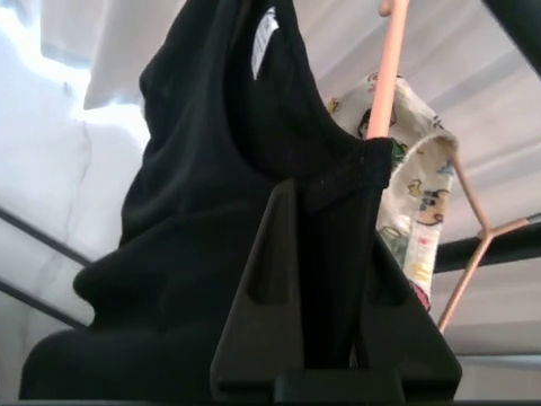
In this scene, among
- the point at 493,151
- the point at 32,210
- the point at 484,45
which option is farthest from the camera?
the point at 32,210

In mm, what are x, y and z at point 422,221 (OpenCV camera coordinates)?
(118, 14, 278)

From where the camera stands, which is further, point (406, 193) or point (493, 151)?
point (493, 151)

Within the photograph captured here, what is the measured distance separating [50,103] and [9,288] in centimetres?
53.9

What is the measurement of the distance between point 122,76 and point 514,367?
1549mm

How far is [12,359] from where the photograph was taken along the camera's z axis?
35.25 inches

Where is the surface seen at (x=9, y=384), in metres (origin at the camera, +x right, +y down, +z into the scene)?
(-0.625, 0.434, 0.879)

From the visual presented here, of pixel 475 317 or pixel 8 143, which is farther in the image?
pixel 475 317

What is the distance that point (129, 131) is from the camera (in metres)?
1.195

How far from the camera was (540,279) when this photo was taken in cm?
99.0

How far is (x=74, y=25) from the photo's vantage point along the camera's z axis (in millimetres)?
971

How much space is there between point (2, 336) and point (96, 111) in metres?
0.673

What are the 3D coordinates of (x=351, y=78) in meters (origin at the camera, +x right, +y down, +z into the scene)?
(0.167, -0.256, 0.738)

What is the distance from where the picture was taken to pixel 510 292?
107.9 cm

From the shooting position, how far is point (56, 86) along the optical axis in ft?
3.645

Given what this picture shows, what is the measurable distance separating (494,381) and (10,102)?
174.9 cm

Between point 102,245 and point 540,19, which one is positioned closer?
point 540,19

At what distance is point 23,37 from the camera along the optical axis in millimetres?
1077

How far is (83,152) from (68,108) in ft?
0.472

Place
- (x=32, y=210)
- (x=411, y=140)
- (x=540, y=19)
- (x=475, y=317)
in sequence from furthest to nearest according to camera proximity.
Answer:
(x=475, y=317)
(x=32, y=210)
(x=411, y=140)
(x=540, y=19)

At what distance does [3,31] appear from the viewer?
3.486 ft

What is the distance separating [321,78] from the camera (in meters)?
0.773

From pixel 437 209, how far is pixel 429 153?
4.3cm
